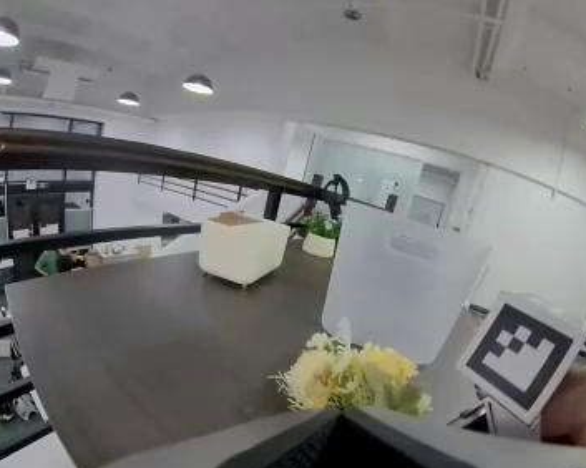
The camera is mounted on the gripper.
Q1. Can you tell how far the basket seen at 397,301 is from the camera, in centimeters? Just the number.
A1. 35.3

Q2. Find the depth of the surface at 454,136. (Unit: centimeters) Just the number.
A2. 318.3

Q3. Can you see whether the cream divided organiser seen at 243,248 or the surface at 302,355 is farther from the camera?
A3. cream divided organiser seen at 243,248

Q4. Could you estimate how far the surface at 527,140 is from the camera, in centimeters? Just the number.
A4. 261.9

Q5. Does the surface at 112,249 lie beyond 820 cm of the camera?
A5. no

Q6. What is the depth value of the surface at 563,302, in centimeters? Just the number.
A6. 242.9

